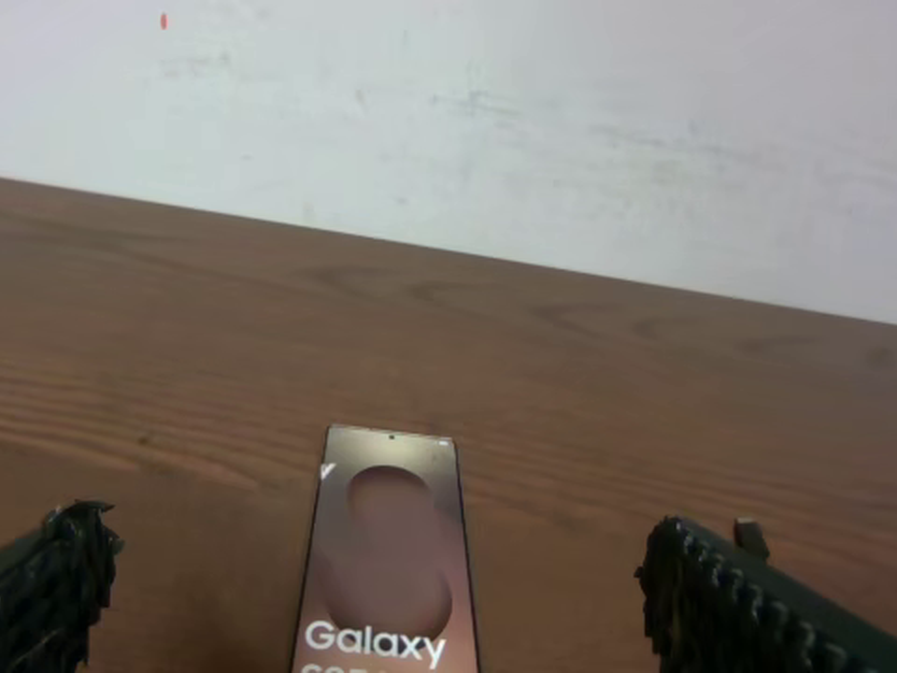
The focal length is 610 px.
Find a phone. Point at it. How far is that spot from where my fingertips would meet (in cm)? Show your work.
Where the fingertips would meet: pixel (372, 551), depth ≈ 9.5 cm
Phone: pixel (387, 619), depth ≈ 25.9 cm
Ahead = object depth - fingertip depth = 25.9 - 9.5 = 16.4 cm
Right of the fingertips ≈ 0.5 cm
Down from the fingertips ≈ 8.8 cm
Distance = √(ahead² + right² + down²) = √(16.4² + 0.5² + 8.8²) = 18.6 cm
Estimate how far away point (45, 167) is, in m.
0.589
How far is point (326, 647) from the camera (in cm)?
24.2
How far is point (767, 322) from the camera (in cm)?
60.1
